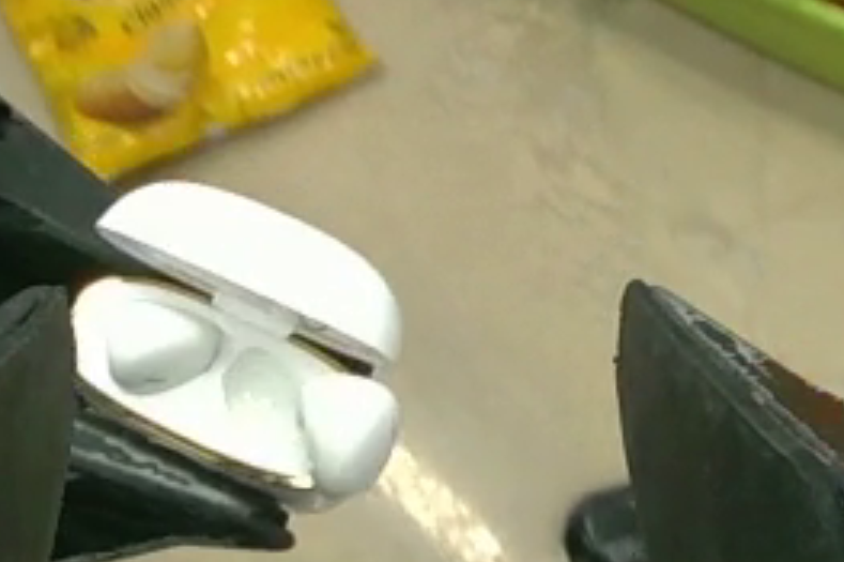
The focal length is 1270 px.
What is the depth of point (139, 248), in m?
0.208
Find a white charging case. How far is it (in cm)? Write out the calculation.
Position in the image: (251, 358)
Opposite edges: (187, 452), (301, 222)
Span in the image = √((301 − 187)² + (452 − 222)²) = 257 px
Actual span ≈ 4.0 cm
Distance = focal length × actual span ÷ span in the image = 1270 × 4.0 ÷ 257 = 19.8 cm
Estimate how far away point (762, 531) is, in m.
0.095
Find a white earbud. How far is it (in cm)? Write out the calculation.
Position in the image: (158, 348)
Opposite edges: (107, 348), (219, 348)
Span in the image = 219 − 107 = 112 px
Actual span ≈ 1.8 cm
Distance = focal length × actual span ÷ span in the image = 1270 × 1.8 ÷ 112 = 20.4 cm
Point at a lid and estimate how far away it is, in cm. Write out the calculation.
Position in the image: (251, 255)
Opposite edges: (117, 201), (400, 323)
Span in the image = √((400 − 117)² + (323 − 201)²) = 308 px
Actual span ≈ 5.0 cm
Distance = focal length × actual span ÷ span in the image = 1270 × 5.0 ÷ 308 = 20.6 cm
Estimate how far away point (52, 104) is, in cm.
67.6
